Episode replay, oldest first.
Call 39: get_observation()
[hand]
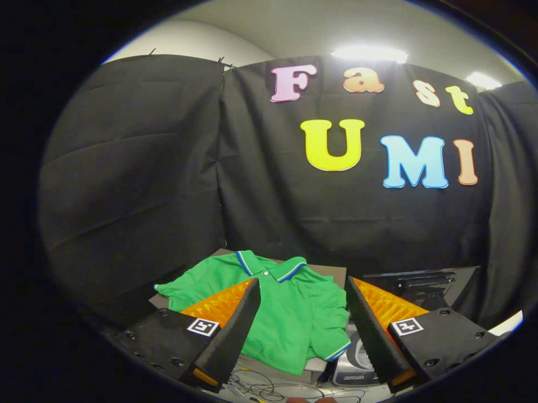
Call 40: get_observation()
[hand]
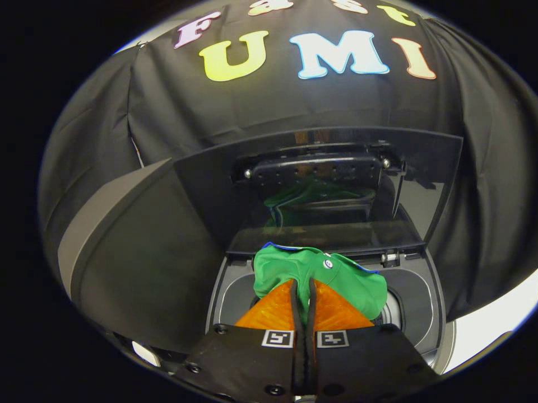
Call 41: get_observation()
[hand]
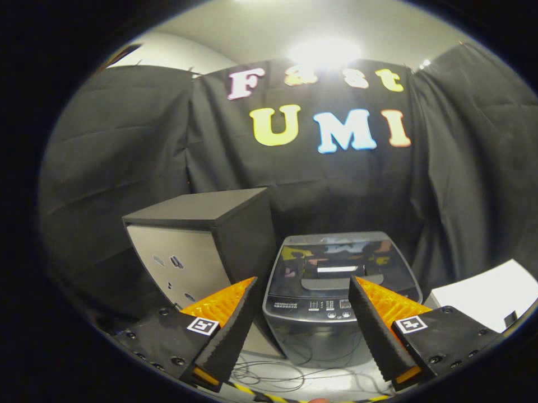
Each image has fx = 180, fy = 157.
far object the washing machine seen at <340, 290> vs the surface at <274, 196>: surface at <274, 196>
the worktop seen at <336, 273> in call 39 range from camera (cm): 38
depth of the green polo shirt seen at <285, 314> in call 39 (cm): 25
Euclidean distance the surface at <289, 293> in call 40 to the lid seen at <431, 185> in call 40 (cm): 21
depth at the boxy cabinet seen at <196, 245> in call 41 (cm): 33
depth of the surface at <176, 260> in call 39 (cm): 82
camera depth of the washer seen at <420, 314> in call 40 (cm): 14
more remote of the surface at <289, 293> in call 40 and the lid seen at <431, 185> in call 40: lid seen at <431, 185> in call 40
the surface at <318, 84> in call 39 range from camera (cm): 83
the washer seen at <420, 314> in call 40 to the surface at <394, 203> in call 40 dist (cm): 19
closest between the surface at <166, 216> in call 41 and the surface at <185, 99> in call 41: surface at <166, 216> in call 41
